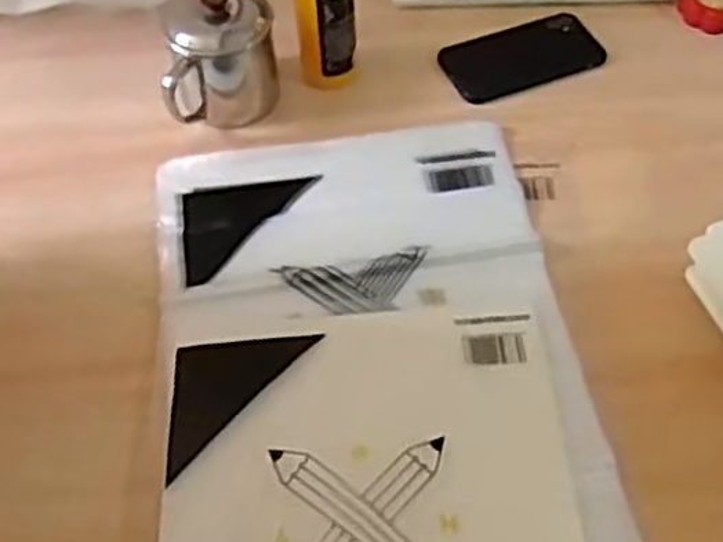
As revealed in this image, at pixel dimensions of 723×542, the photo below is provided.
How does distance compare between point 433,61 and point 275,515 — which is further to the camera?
point 433,61

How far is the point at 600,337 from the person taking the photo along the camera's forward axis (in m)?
0.683

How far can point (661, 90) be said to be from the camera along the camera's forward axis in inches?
32.23

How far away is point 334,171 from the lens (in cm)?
76.4

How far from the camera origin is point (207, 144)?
0.795 meters

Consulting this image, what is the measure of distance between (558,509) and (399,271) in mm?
209

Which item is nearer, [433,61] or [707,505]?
[707,505]

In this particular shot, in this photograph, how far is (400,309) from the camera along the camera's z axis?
68.1cm

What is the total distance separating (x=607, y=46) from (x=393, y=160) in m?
0.240

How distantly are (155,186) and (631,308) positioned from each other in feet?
1.274

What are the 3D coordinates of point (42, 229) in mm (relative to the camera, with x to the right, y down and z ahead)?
(-246, -34, 745)

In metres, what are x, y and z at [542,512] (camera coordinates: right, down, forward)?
(0.115, 0.150, 0.586)

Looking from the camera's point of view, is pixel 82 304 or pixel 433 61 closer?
pixel 82 304

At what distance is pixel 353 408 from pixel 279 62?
35.6 cm

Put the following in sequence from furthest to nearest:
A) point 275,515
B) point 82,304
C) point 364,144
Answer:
point 364,144 → point 82,304 → point 275,515

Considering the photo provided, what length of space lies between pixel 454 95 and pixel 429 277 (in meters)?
0.197

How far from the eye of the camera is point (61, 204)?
761 mm

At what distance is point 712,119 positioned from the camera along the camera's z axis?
0.809 m

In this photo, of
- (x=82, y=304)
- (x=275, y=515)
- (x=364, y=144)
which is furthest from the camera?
(x=364, y=144)

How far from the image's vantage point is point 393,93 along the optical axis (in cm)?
81.3

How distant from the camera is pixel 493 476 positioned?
0.599 metres

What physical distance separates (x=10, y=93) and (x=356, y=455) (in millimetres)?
477

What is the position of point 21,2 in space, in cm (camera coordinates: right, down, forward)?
(-31.9, -25.7, 89.1)
